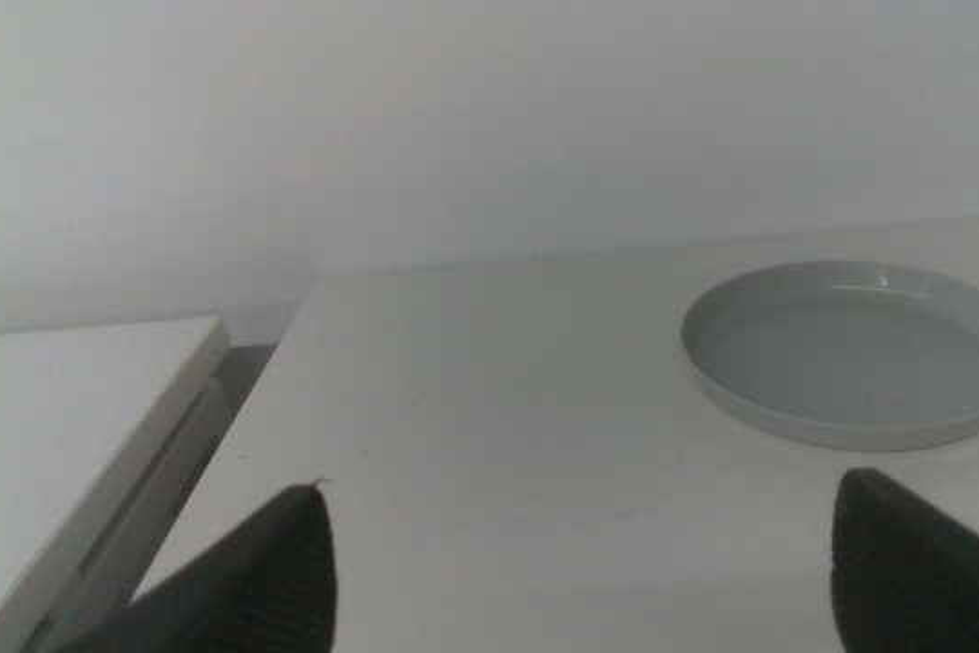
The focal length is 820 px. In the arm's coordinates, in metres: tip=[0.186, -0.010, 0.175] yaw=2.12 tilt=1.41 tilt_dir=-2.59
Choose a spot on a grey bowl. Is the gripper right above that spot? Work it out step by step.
Grey bowl: pixel (862, 354)
Going straight down, the gripper lands: below the picture
Offset right in the picture ≈ 0.169 m
Offset up in the picture ≈ 0.321 m
Picture right, in the arm's axes = (cos(yaw), sin(yaw)) = (cos(2.12), sin(2.12)) = (-0.522, 0.853)
Picture up, in the arm's axes = (-sin(yaw), cos(yaw)) = (-0.853, -0.522)
Move = offset right * picture right + offset up * picture up = 0.169 * (-0.522, 0.853) + 0.321 * (-0.853, -0.522) = (-0.362, -0.023) m
Goal = tip + move = (0.186, -0.010) + (-0.362, -0.023) = (-0.176, -0.033) m
Distance to move = sqrt((-0.362)^2 + (-0.023)^2) = 0.363 m
Lined up (within 0.02 m)? 0.363 >= 0.02, so no
